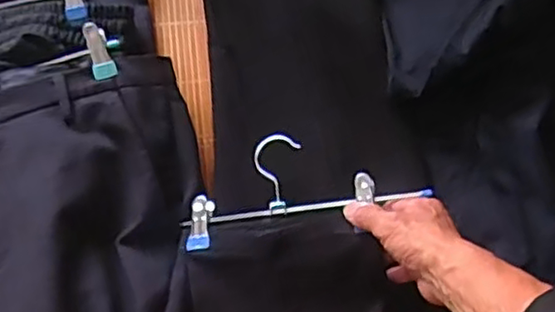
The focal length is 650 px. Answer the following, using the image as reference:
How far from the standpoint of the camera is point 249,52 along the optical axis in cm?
71.4

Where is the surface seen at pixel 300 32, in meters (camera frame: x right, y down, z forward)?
(0.026, -0.128, 0.692)

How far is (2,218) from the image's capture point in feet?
2.047

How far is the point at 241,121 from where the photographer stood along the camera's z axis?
701 mm

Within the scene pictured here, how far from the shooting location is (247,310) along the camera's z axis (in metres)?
0.609

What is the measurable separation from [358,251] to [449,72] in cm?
20.0

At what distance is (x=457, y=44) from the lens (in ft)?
2.063

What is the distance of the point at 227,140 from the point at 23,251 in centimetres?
22.5

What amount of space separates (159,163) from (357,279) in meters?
0.228

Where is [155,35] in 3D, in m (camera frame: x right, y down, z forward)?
(-0.135, -0.134, 0.762)

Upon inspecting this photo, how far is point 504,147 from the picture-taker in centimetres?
63.1

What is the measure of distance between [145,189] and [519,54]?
384mm

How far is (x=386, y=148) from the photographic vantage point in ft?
2.202

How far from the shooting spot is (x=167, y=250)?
0.635 meters

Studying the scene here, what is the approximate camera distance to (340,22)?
0.684 meters

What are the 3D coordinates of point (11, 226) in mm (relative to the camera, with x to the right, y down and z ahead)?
(-243, 67, 619)
